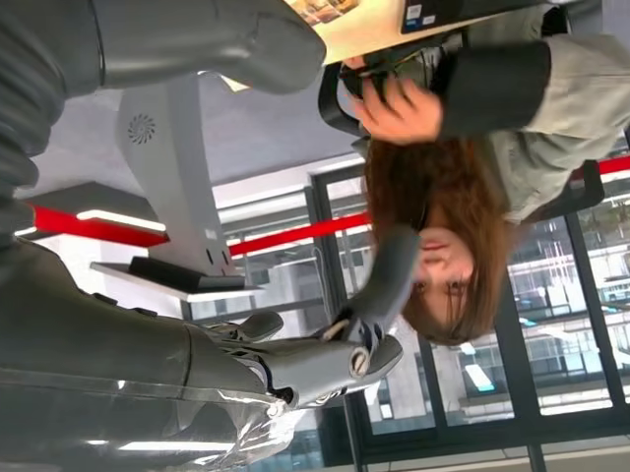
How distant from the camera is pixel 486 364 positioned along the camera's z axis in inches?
130.02

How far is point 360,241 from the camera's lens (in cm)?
360.2

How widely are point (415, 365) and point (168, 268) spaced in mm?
2733

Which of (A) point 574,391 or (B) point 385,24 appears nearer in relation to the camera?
(B) point 385,24

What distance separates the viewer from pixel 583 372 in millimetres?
3145

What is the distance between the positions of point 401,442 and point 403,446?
0.106ft

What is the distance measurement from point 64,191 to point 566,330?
3902 millimetres

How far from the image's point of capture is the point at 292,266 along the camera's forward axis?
3.729 metres

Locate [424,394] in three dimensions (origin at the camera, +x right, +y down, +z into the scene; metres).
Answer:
(0.886, 1.282, 3.372)

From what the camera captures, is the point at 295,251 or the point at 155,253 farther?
the point at 295,251

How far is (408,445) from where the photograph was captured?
3.332 metres

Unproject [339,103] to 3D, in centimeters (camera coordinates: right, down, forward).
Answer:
(5.8, -31.6, 101.6)

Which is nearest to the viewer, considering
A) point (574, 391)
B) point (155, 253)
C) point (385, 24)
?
point (385, 24)

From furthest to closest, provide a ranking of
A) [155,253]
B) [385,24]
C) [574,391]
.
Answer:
[574,391] > [155,253] > [385,24]

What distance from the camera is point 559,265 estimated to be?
3.270 metres

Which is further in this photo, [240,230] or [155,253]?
[240,230]

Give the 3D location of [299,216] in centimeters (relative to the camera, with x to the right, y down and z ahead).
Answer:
(-13.9, -17.7, 397.2)

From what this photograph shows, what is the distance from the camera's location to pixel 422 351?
3420mm

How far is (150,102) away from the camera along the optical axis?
4.133 ft

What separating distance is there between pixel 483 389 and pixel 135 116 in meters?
3.158

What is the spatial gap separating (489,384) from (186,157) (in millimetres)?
3002

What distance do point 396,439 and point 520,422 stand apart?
962mm

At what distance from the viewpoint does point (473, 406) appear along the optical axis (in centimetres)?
327.3
